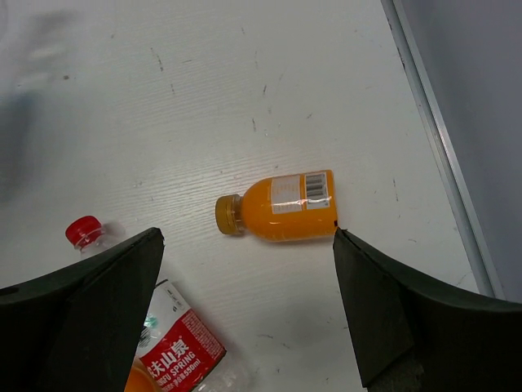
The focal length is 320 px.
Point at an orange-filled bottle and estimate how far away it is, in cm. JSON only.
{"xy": [287, 207], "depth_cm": 28.6}
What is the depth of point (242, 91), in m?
0.368
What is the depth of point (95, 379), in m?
0.089
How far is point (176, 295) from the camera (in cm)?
30.4
